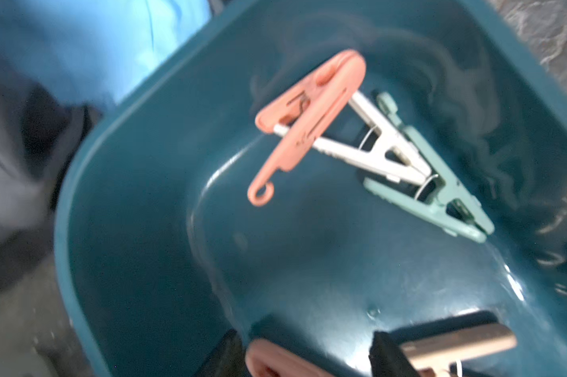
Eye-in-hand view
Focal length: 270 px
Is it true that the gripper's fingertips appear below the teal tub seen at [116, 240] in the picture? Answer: yes
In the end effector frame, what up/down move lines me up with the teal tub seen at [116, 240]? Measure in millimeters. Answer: up: 22
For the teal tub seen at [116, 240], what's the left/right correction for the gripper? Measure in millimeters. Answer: left: 80
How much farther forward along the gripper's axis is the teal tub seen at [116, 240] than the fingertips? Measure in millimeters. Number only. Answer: 26
